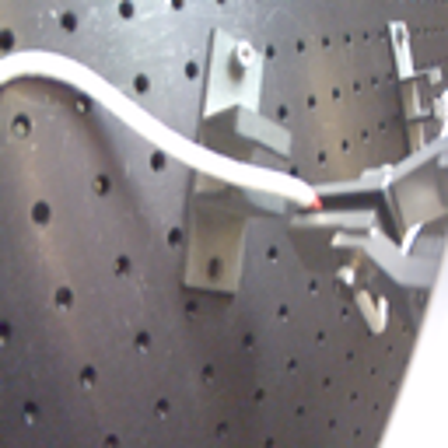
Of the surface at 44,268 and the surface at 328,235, the surface at 328,235 is higher.
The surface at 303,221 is 4.7 cm above the table.
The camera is 13.2 cm above the table.
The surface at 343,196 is 5.7 cm above the table.
